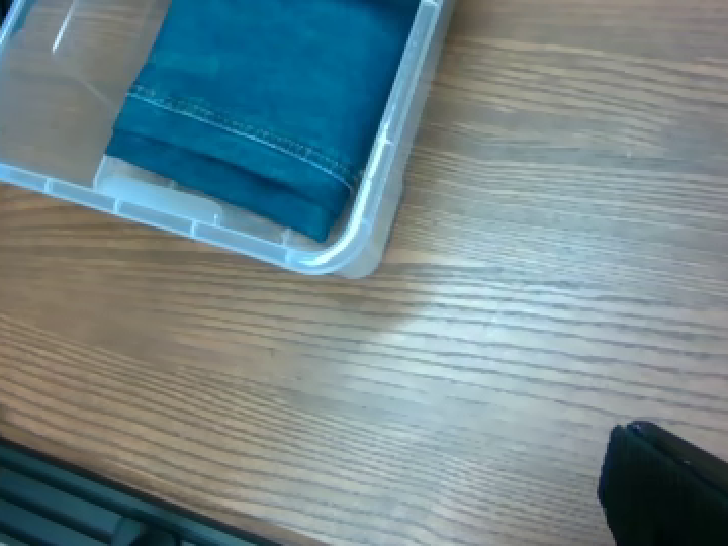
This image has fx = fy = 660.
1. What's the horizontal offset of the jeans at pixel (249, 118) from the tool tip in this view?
33 mm to the left, roughly.
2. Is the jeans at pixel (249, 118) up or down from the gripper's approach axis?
Go down.
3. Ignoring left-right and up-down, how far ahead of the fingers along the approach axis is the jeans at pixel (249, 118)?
Estimated 356 mm.
